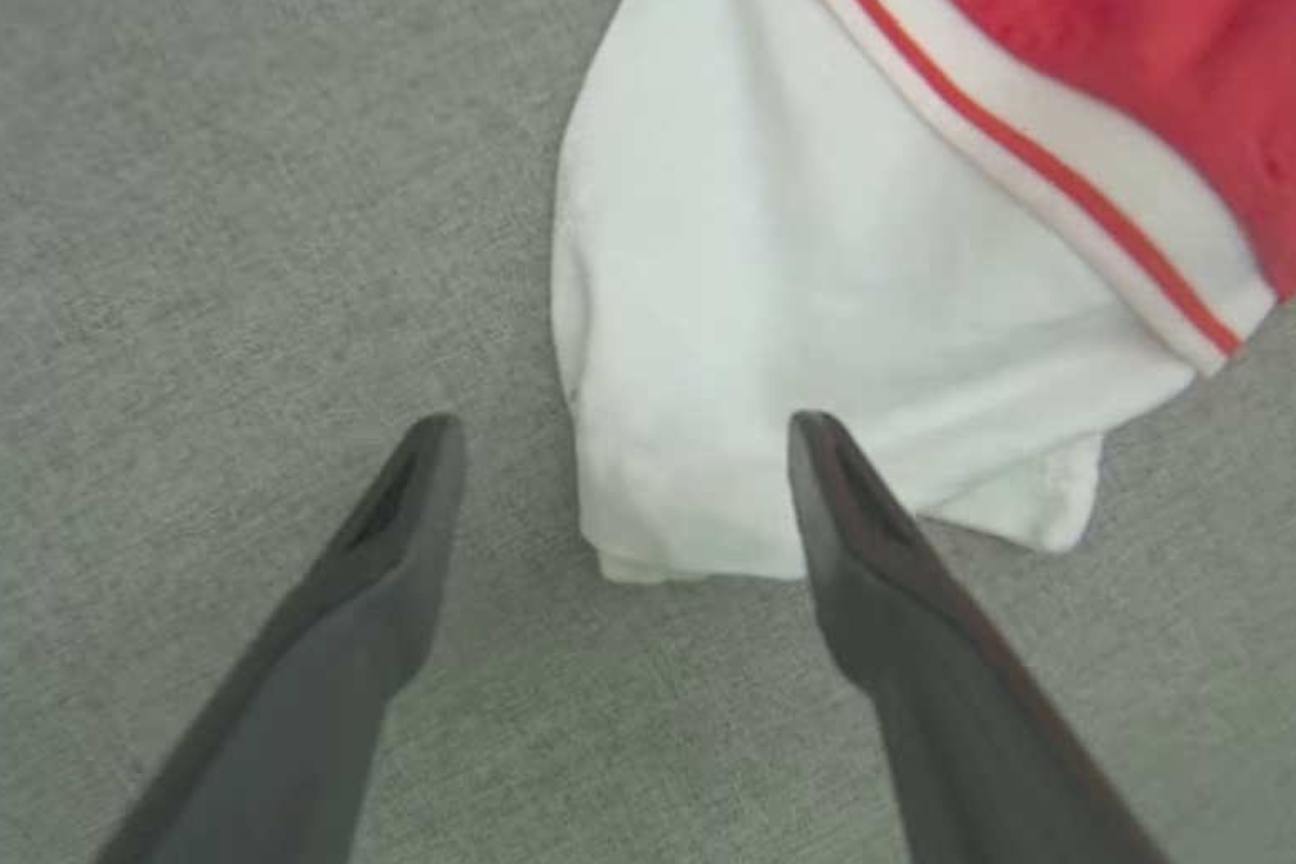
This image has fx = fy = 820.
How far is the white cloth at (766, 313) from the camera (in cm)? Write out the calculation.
Physical size ≈ 9.1 cm
Endpoints: (579, 499), (942, 140)
Size in the image = sqrt((942 - 579)^2 + (499 - 140)^2) = 511 px
Depth = focal length * physical size / size in the image = 820 * 9.1 / 511 = 14.6 cm
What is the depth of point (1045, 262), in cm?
14.4
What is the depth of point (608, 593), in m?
0.15
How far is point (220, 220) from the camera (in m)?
0.15
